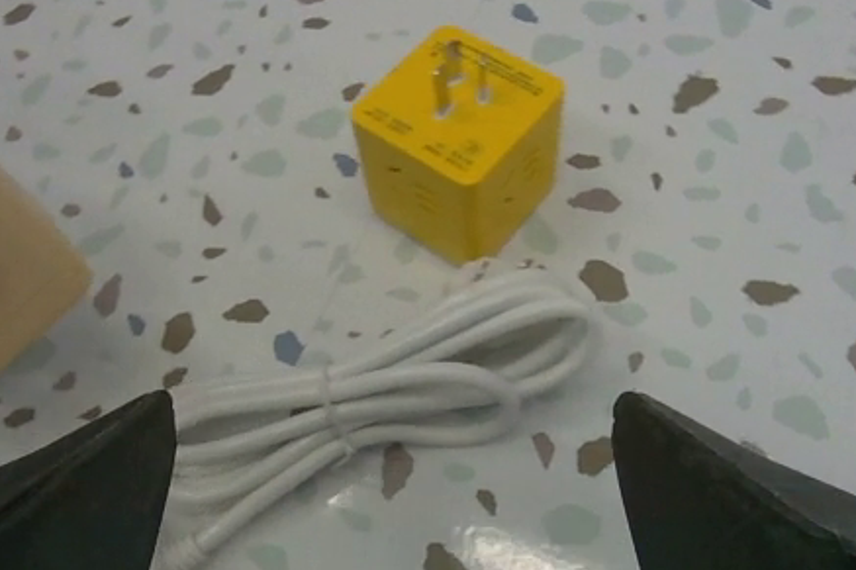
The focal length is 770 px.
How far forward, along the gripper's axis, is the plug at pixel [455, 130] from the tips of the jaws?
145 mm or so.
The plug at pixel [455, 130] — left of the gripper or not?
No
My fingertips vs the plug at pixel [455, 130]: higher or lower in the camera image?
The fingertips are lower in the camera image.
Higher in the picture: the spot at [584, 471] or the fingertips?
The fingertips are higher in the picture.
